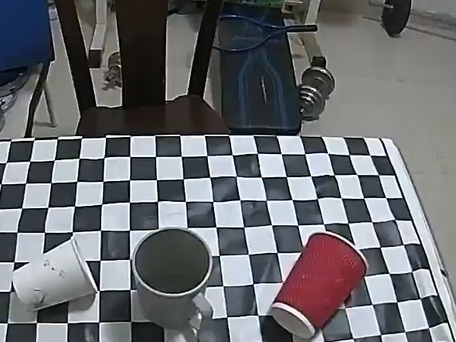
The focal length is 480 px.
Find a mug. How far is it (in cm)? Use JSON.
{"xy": [170, 265], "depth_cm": 55.5}
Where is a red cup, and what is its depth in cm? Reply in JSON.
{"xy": [329, 269], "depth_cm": 55.0}
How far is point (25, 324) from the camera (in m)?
0.551
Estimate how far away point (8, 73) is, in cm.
127.1
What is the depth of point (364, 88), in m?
2.069
